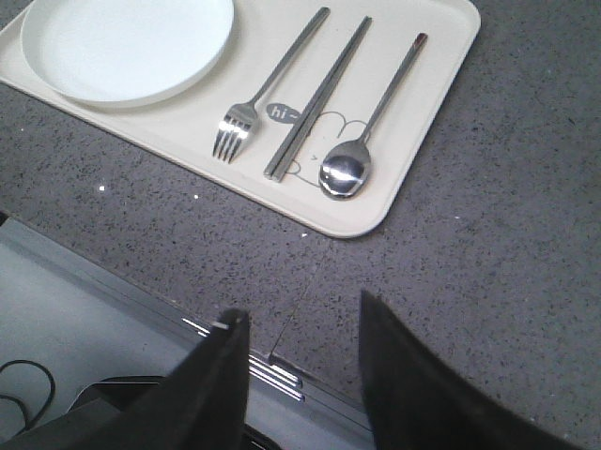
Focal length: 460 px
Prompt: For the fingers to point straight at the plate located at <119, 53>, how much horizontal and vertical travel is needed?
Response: 162 mm left / 59 mm up

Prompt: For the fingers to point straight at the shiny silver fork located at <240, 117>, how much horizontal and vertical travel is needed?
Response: 50 mm left / 14 mm up

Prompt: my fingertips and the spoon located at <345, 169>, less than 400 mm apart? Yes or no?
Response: yes

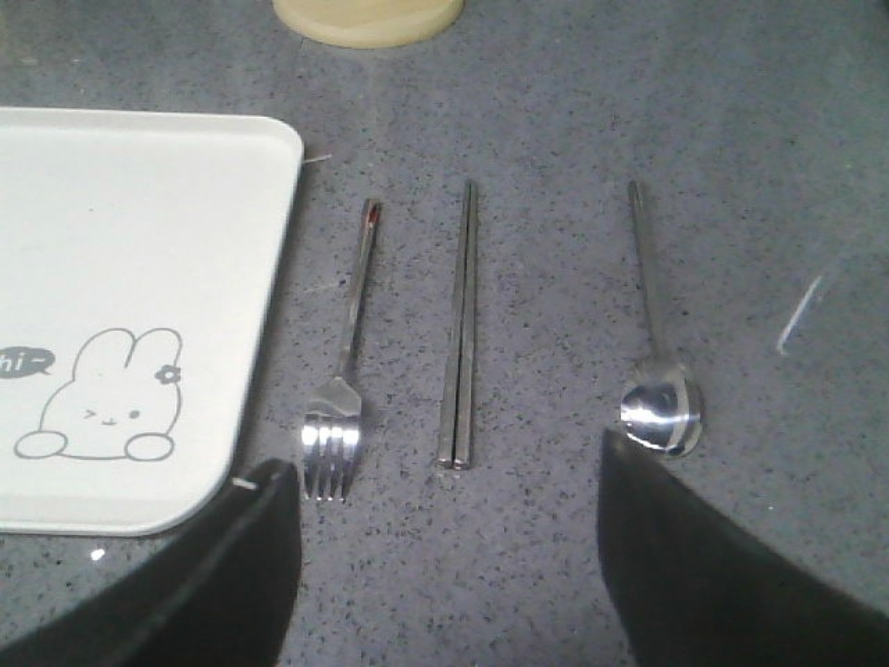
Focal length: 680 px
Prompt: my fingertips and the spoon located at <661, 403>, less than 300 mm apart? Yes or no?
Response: yes

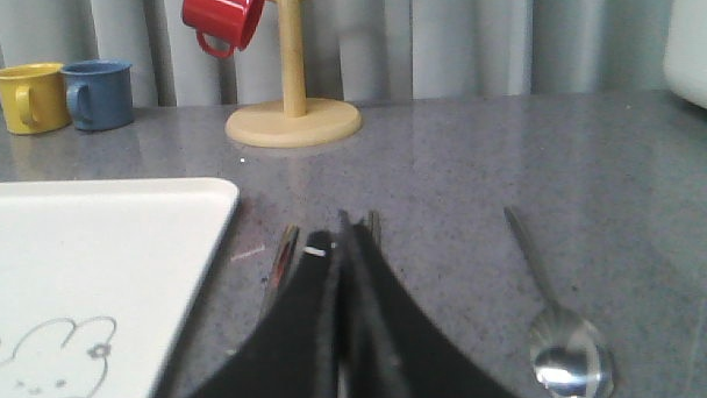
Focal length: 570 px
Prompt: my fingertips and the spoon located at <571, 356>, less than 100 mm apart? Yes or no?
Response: no

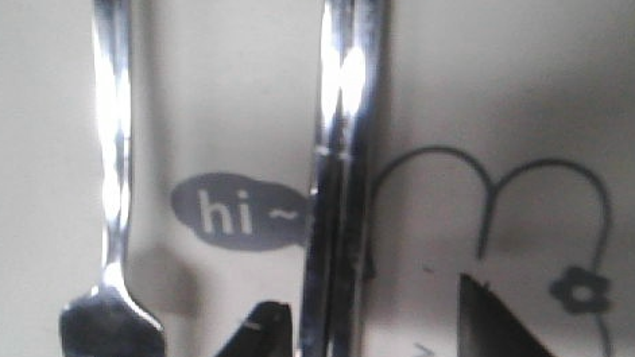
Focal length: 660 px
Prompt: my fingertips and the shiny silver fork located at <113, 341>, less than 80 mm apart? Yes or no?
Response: yes

